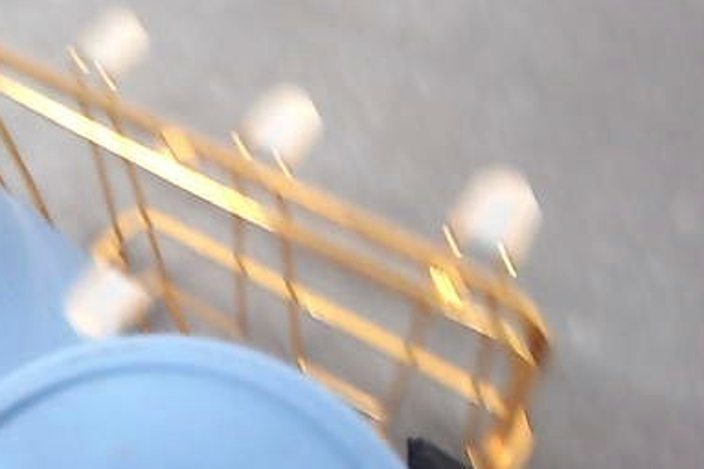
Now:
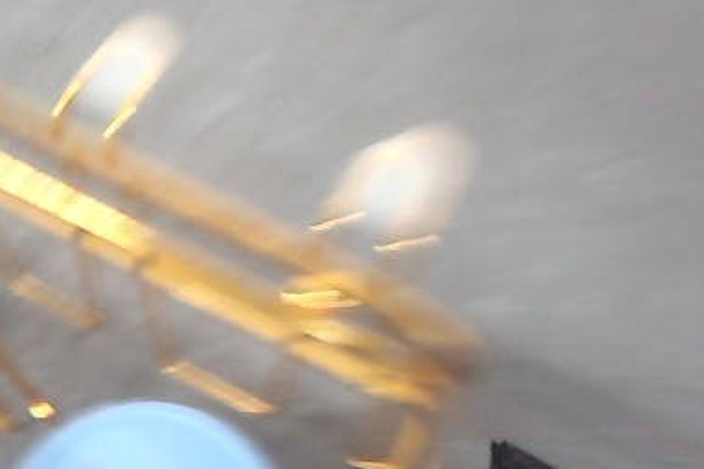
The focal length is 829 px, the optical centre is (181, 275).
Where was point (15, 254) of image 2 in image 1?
[177, 272]
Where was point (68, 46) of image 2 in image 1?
[218, 101]
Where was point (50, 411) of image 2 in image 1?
hidden
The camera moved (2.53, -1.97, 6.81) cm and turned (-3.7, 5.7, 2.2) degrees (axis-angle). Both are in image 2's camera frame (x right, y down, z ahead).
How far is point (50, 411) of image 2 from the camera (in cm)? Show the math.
Same point in image 1: hidden, so can't triangulate
Depth by eye ≈ 32.3 cm
